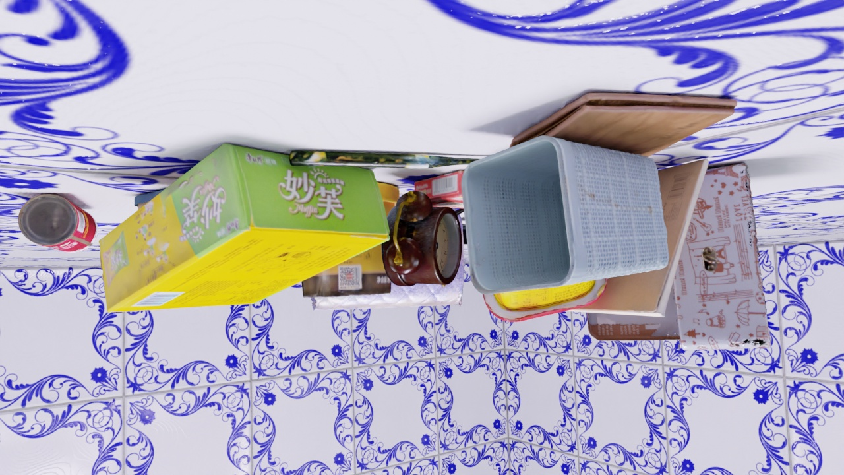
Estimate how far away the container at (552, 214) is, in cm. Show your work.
Edges: (464, 210), (663, 210)
Actual span ≈ 13.4 cm
Span in pixels = 663 - 464 = 199 px
Focal length ≈ 610 px
Distance = focal length × actual span / span in pixels = 610 × 13.4 / 199 = 41.1 cm
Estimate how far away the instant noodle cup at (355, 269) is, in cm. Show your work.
Edges: (378, 182), (379, 294)
Actual span ≈ 11.9 cm
Span in pixels = √((379 - 378)² + (294 - 182)²) = 112 px
Distance = focal length × actual span / span in pixels = 610 × 11.9 / 112 = 64.8 cm
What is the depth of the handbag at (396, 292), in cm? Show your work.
Edges: (313, 308), (464, 263)
Actual span ≈ 20.0 cm
Span in pixels = √((464 - 313)² + (308 - 263)²) = 158 px
Distance = focal length × actual span / span in pixels = 610 × 20.0 / 158 = 77.2 cm
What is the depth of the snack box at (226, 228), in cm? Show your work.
Edges: (99, 241), (387, 221)
Actual span ≈ 25.3 cm
Span in pixels = √((387 - 99)² + (241 - 221)²) = 289 px
Distance = focal length × actual span / span in pixels = 610 × 25.3 / 289 = 53.4 cm
